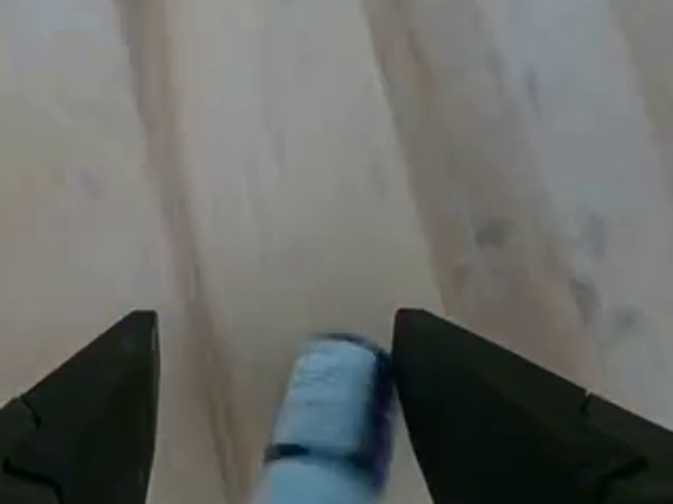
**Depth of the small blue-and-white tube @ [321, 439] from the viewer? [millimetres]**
108

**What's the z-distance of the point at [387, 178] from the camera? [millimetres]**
132

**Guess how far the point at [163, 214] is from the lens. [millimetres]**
126

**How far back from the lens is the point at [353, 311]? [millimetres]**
130

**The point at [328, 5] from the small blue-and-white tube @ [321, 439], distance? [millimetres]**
80

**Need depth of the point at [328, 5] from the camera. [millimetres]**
131

